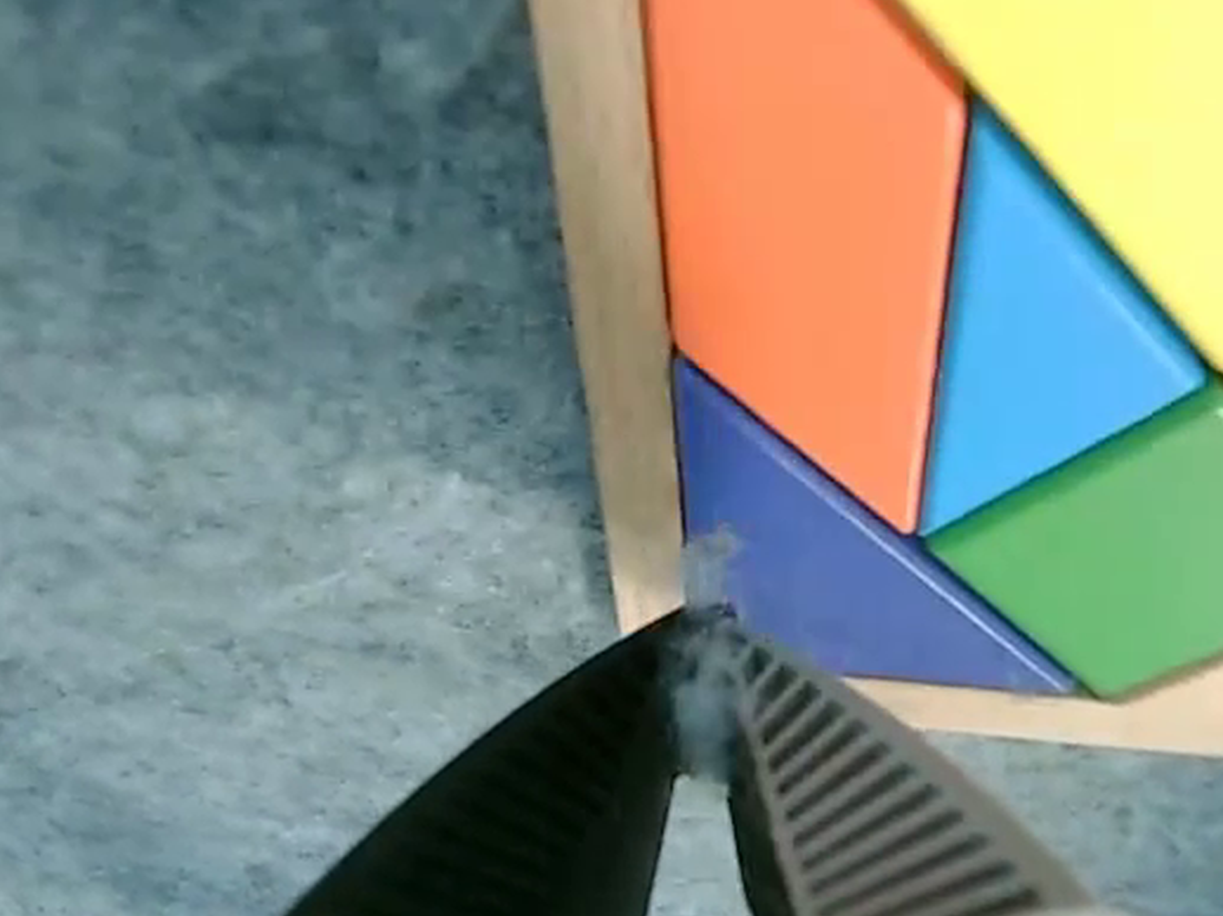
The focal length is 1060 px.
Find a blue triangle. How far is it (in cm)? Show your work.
Pixel: (1058, 352)
Endpoints: (947, 318), (1191, 348)
Span in pixels = √((1191 - 947)² + (348 - 318)²) = 246 px
Actual span ≈ 2.3 cm
Depth = focal length · actual span / span in pixels = 1060 · 2.3 / 246 = 9.9 cm
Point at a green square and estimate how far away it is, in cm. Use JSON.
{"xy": [1179, 541], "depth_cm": 11.5}
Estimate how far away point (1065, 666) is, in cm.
13.2
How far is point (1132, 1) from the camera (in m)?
0.080
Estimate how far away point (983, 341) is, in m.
0.102
